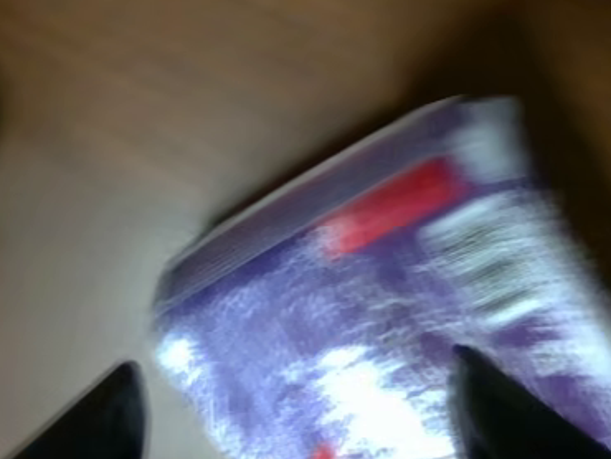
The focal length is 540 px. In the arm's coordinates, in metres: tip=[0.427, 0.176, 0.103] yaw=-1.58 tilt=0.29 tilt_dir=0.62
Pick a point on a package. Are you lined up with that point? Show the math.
Package: at (407, 256)
Spot straight below the gripper: (317, 292)
Gap right in the picture ≈ 0.024 m
Gap up in the picture ≈ 0.012 m
Picture right, in the arm's axes = (cos(yaw), sin(yaw)) = (cos(-1.58), sin(-1.58)) = (-0.009, -1.000)
Picture up, in the arm's axes = (-sin(yaw), cos(yaw)) = (1.000, -0.009)
Move = gap right * picture right + gap up * picture up = 0.024 * (-0.009, -1.000) + 0.012 * (1.000, -0.009) = (0.012, -0.024) m
New position = tip + move = (0.427, 0.176) + (0.012, -0.024) = (0.439, 0.152) m
Length of the move = sqrt(0.012^2 + (-0.024)^2) = 0.027 m
Lined up (within 0.02 m)? 0.027 >= 0.02, so no
